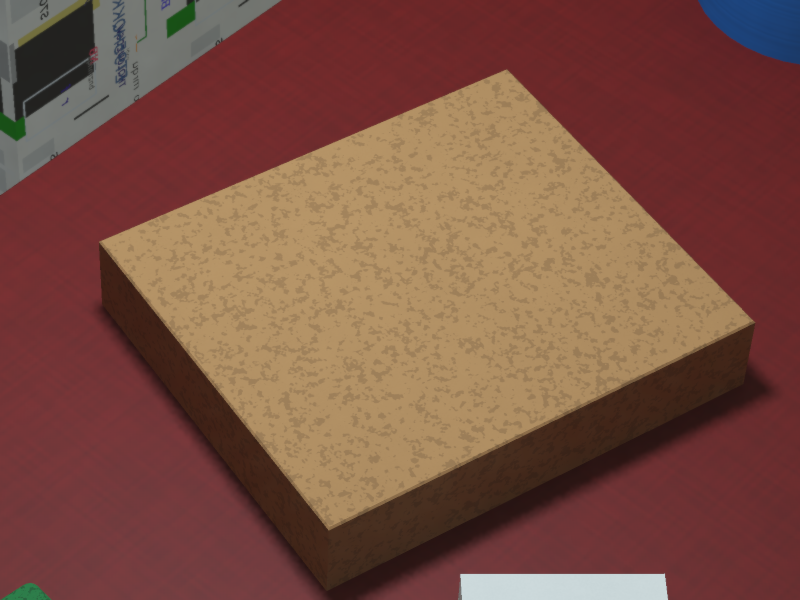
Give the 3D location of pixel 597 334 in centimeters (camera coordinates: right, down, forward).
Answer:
(7.7, 1.3, 110.0)

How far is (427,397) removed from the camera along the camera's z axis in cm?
107.4

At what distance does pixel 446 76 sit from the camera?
4.111 feet

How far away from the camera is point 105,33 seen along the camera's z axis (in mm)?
2258

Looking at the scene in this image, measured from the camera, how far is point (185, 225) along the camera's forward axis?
113.1 cm

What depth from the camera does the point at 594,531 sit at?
42.59 inches

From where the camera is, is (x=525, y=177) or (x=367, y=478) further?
(x=525, y=177)

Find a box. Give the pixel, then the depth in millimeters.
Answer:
(421, 323), 1100 millimeters

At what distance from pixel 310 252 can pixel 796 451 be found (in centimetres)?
20.7

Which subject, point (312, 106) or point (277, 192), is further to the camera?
point (312, 106)

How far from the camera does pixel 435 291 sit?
3.647 ft

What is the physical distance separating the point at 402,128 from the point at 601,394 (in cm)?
16.2

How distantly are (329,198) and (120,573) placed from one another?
183mm

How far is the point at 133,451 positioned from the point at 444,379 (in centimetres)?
12.5

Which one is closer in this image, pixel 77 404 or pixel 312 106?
pixel 77 404

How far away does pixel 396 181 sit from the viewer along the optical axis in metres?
1.153

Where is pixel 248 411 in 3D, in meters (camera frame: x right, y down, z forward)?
(-0.057, 0.042, 1.066)

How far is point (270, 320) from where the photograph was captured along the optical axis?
109.8cm
